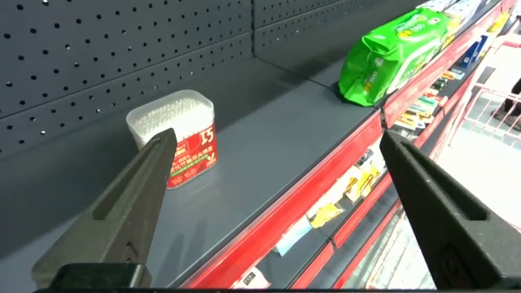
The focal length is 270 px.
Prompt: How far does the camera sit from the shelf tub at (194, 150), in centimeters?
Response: approximately 31.1cm

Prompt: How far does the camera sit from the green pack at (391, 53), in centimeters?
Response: approximately 37.6cm

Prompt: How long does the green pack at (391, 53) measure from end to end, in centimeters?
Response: approximately 22.5cm

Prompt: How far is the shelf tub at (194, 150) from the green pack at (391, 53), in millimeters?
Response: approximately 300mm

